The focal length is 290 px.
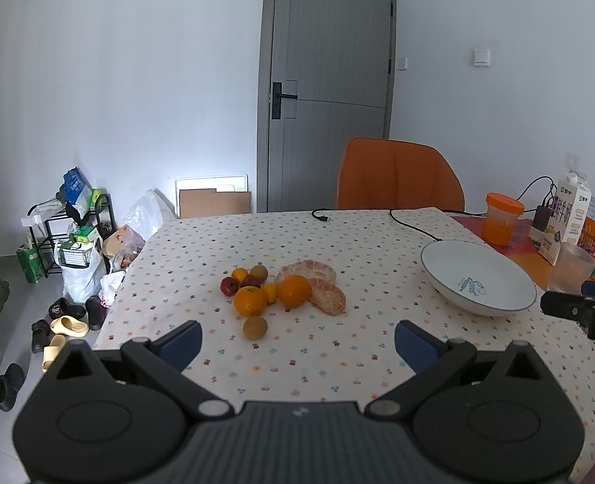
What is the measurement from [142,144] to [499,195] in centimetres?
182.3

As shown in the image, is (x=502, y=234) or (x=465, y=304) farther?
(x=502, y=234)

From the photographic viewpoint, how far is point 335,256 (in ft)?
1.601

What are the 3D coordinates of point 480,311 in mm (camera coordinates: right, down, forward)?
(241, 89, 322)

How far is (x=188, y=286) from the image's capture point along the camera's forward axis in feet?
1.283

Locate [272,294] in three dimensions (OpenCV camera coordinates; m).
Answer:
(-0.031, 0.066, 0.361)

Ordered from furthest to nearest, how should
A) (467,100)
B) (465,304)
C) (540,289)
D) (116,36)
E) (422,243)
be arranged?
(116,36)
(467,100)
(422,243)
(540,289)
(465,304)

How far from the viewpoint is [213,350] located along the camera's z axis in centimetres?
29.0

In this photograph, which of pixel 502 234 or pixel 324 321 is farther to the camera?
pixel 502 234

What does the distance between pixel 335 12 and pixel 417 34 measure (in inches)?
20.84

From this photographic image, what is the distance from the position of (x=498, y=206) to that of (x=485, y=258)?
184mm

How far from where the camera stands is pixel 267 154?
1.760m

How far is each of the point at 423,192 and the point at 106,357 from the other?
1.009 meters

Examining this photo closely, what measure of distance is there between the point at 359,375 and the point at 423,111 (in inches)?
62.94

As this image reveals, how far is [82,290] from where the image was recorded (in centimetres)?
131.9

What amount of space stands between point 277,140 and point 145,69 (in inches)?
38.44

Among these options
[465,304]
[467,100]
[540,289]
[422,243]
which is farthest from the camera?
[467,100]

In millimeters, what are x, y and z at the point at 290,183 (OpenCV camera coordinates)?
(-46, -381, 1867)

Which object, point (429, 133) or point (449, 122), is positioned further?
point (429, 133)

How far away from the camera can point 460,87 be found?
1108 millimetres

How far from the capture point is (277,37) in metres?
1.442

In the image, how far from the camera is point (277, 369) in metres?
0.274

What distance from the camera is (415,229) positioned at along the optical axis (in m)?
0.582
